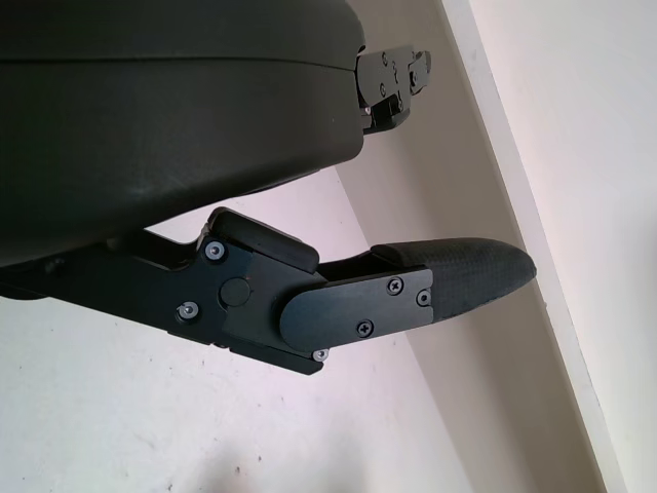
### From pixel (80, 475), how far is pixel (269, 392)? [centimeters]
12.8 cm

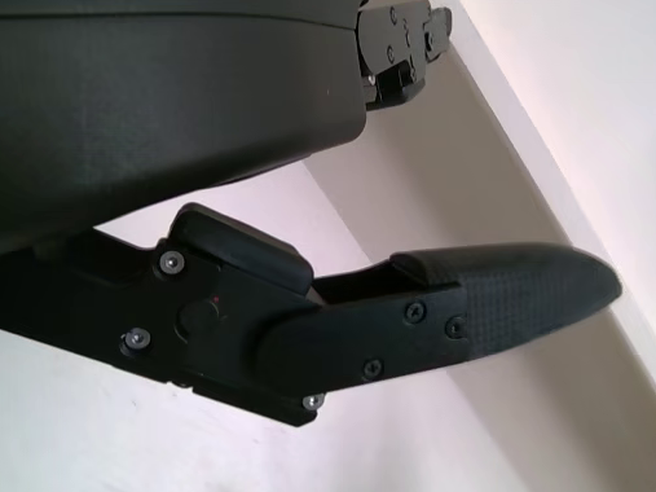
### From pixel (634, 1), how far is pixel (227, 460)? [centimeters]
50.7 cm

